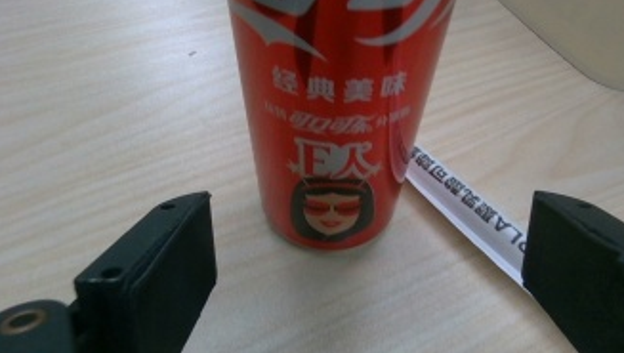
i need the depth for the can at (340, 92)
Somewhere near 0.097 meters.
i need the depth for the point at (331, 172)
Somewhere near 0.120 meters.
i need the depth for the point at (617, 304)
Somewhere near 0.066 meters.
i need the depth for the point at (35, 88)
Somewhere near 0.221 meters.
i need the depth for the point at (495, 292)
Somewhere near 0.151 meters.
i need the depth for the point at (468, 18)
Somewhere near 0.267 meters.
